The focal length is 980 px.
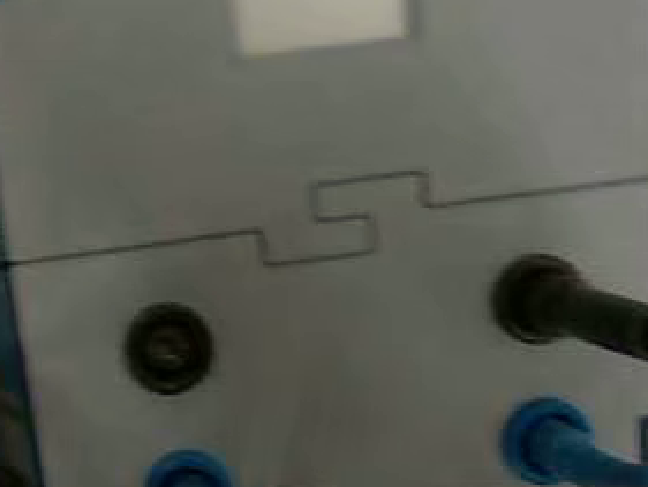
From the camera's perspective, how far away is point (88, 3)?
0.138 m

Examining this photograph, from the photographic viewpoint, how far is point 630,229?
0.158m

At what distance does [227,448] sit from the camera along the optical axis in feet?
0.485

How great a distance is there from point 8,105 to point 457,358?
77 mm

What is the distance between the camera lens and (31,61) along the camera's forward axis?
0.449ft

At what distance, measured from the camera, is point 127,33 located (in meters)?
0.140

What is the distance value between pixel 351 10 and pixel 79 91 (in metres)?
0.040

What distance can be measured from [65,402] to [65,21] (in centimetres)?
5.5

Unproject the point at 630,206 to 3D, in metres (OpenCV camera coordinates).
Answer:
(0.045, -0.005, 0.157)

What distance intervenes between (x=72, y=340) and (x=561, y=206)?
0.075 m

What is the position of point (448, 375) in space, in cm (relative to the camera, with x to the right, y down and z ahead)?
(1.8, 2.0, 15.4)

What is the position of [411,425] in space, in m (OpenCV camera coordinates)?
(0.013, 0.028, 0.154)

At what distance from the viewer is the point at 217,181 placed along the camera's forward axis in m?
0.144

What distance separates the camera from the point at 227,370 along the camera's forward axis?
0.482ft

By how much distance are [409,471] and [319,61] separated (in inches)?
2.51

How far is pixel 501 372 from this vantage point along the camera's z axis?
156mm

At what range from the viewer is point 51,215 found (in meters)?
0.139
